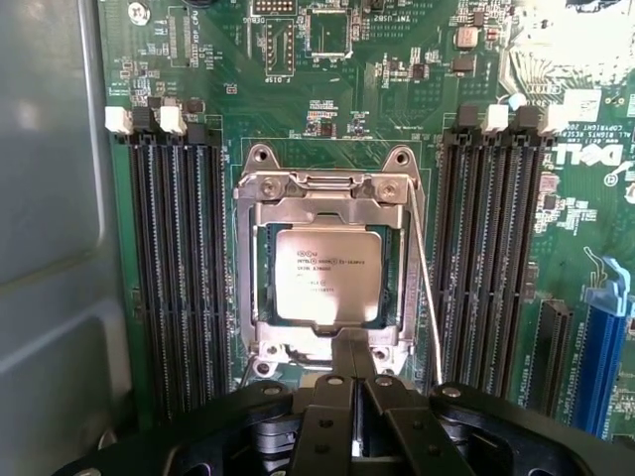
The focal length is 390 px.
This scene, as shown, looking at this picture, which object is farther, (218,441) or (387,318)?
(387,318)

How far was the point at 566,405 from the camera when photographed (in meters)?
0.17

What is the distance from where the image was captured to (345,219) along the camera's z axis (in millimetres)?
153

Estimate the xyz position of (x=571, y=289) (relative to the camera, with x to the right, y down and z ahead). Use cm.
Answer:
(10.6, 1.9, 16.1)

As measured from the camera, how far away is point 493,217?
0.500 ft

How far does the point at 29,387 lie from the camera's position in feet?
0.42

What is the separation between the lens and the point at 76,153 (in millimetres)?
143

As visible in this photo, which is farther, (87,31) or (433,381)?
(433,381)

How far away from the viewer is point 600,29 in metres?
0.14

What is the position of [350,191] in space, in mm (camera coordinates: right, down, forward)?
(13, -20, 152)

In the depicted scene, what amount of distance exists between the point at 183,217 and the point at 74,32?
0.08 meters

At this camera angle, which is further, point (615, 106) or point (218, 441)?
point (615, 106)

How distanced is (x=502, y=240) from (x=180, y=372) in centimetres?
15.1

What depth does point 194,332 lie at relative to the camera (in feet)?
0.57

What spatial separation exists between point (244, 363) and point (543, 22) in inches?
7.12

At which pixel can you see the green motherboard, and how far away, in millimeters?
[417, 89], 148 millimeters

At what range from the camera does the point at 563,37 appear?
14.1 centimetres

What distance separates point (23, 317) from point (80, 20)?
0.11m

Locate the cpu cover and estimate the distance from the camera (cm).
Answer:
(327, 189), 15.2 cm
